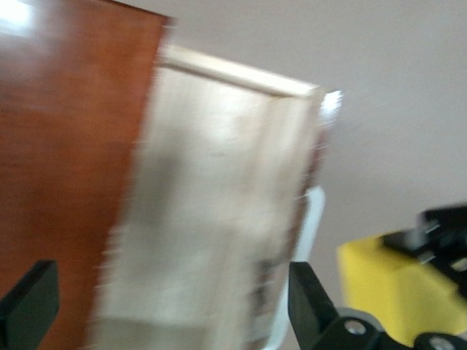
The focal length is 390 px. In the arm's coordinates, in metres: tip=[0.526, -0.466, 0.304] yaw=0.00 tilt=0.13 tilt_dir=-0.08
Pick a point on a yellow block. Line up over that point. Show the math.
Yellow block: at (409, 296)
Going straight down, the gripper lands at: (159, 182)
Offset right in the image ≈ 0.147 m
Offset up in the image ≈ -0.048 m
Image right, in the arm's axes = (cos(yaw), sin(yaw)) = (cos(0.00), sin(0.00)) = (1.000, 0.000)
Image up, in the arm's axes = (-sin(yaw), cos(yaw)) = (0.000, 1.000)
Move = offset right × image right + offset up × image up = 0.147 × (1.000, 0.000) + (-0.048) × (0.000, 1.000) = (0.147, -0.048) m
New position = tip + move = (0.526, -0.466) + (0.147, -0.048) = (0.673, -0.514) m
Length of the move = √(0.147² + (-0.048)²) = 0.155 m
Lined up already (within 0.02 m)? 0.155 ≥ 0.02, so no
